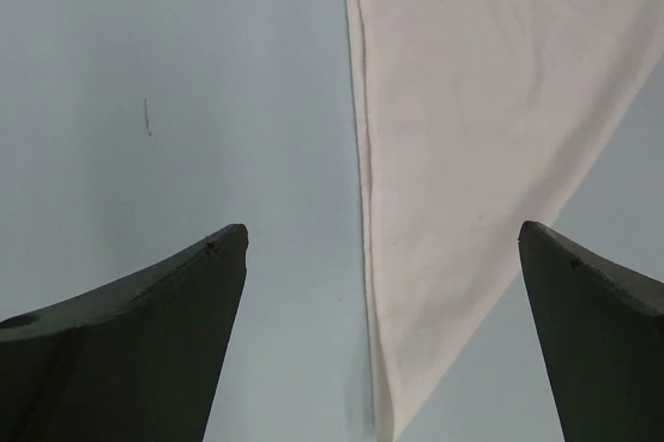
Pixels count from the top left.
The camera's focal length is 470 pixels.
> What is the remaining forward travel for the fingers to reach the cloth at x=515, y=12?
Roughly 28.1 cm
> left/right distance from the fingertips to the cloth at x=515, y=12
Right by 11.2 cm
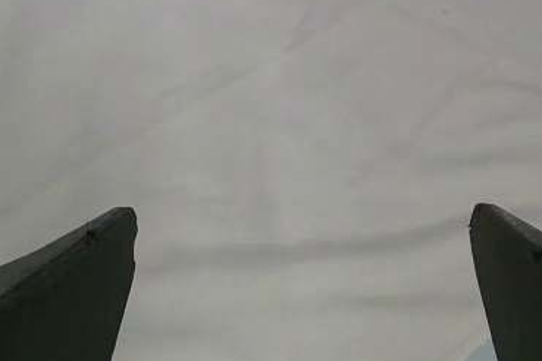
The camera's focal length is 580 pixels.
> What is the remaining forward travel for the fingers to reach the cloth at x=276, y=22?
Roughly 24.6 cm
> left/right distance from the fingertips to the cloth at x=276, y=22
Left by 2.0 cm
